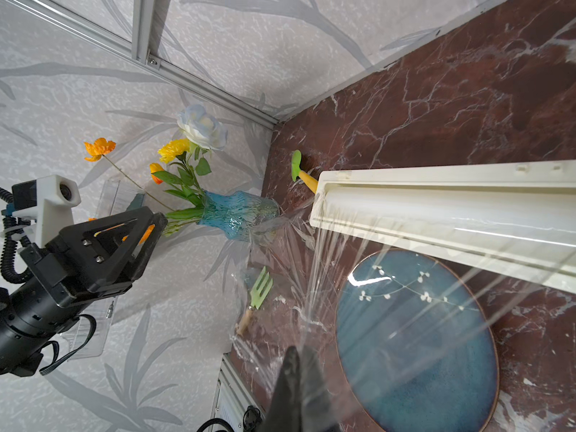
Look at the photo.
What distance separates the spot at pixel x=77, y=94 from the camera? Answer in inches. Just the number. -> 22.8
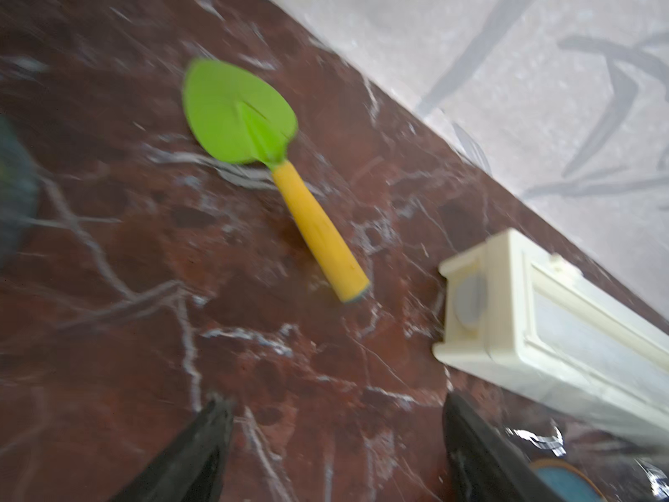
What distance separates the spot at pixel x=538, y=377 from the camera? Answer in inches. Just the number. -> 7.5
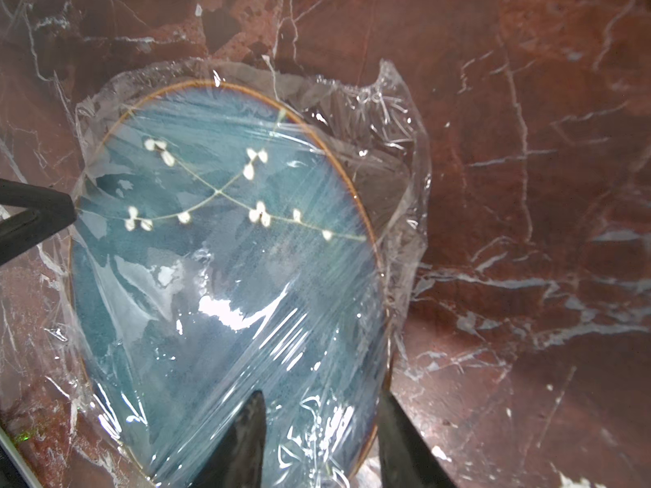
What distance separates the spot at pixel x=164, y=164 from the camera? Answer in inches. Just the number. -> 6.1
